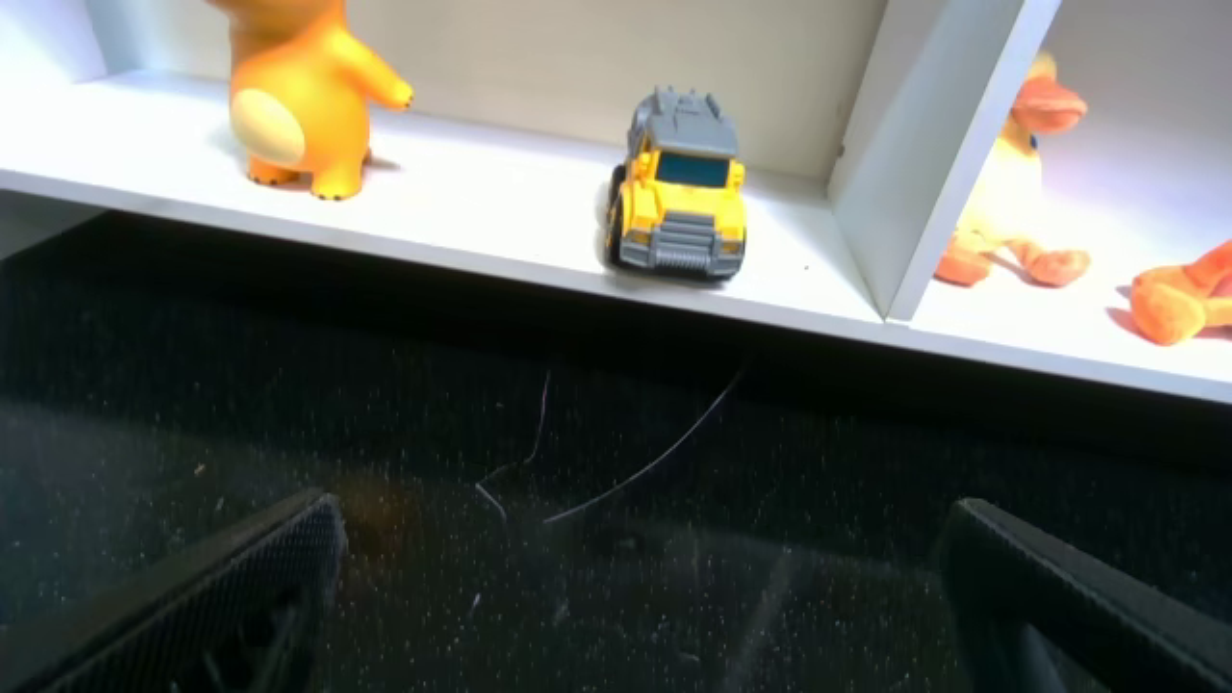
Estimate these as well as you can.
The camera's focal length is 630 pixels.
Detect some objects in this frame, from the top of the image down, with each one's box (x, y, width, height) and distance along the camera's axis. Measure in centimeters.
- orange dinosaur figurine: [208, 0, 206, 200]; 29.4 cm
- yellow duck plush toy: [936, 52, 154, 235]; 33.6 cm
- yellow toy truck: [606, 89, 141, 190]; 27.1 cm
- orange dinosaur figurine: [1130, 241, 102, 104]; 31.0 cm

